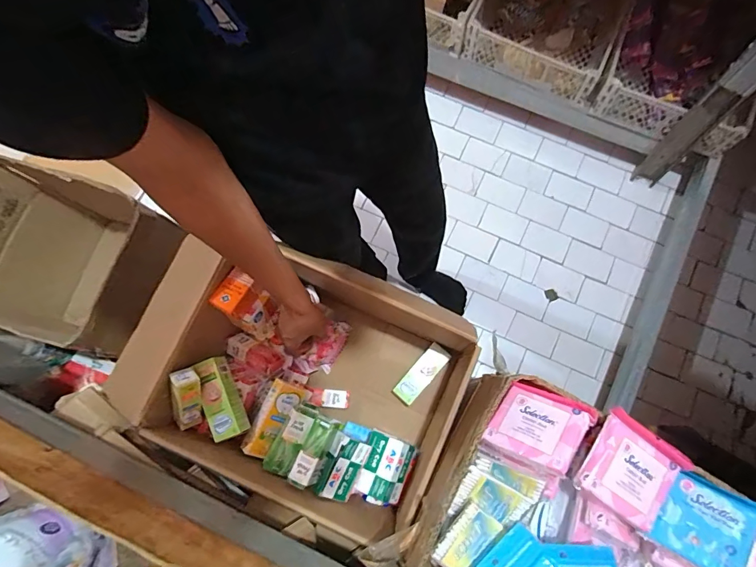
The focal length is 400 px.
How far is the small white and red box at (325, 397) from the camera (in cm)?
73.9
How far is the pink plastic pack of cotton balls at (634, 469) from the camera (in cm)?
42.0
